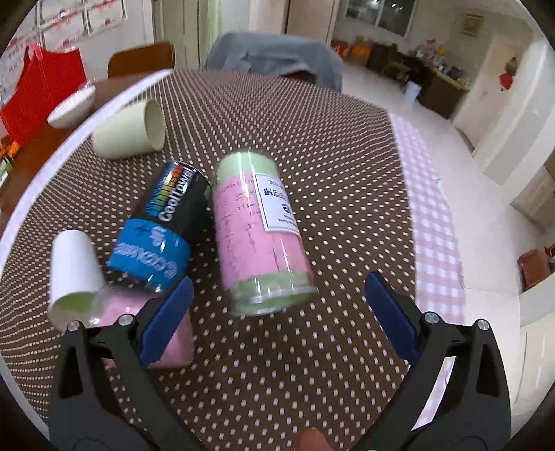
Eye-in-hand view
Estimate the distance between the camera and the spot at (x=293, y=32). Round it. 97 in
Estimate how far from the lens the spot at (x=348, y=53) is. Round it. 126 in
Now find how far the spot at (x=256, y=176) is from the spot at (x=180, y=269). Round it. 4 in
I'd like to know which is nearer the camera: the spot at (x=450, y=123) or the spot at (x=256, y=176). the spot at (x=256, y=176)
